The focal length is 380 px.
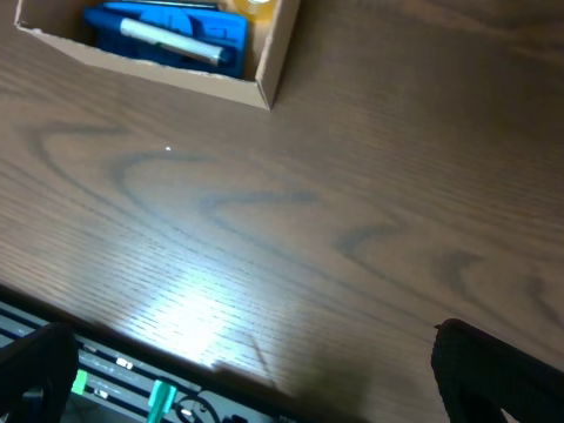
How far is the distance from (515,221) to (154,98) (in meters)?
0.354

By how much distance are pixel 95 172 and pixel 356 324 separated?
0.977 ft

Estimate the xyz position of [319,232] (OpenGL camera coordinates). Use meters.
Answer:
(0.034, -0.019, -0.366)

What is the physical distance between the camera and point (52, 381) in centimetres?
8.1

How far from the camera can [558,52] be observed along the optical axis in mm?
348

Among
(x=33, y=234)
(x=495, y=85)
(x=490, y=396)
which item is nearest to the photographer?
(x=490, y=396)

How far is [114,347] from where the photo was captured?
36.6cm

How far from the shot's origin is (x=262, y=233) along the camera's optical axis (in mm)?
368

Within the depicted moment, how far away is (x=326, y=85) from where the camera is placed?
0.356 meters

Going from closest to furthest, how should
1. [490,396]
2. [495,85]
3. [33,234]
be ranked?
[490,396]
[495,85]
[33,234]

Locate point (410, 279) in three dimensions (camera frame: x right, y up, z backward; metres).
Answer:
(0.119, -0.063, -0.367)

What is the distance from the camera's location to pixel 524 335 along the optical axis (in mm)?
366

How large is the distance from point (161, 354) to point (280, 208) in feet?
0.632

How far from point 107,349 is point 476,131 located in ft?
1.325

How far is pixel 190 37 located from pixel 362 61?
0.156 metres

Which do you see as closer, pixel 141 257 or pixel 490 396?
pixel 490 396

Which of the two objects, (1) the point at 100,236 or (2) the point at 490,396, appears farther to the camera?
(1) the point at 100,236

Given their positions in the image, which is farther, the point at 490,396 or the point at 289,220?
the point at 289,220

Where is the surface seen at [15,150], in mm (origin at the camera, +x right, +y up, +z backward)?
(-276, 63, -371)

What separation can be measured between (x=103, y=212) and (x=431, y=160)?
31.9 cm

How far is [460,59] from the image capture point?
35.1 cm

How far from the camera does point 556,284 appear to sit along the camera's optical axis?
0.362 metres

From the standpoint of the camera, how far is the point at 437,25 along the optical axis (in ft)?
1.147
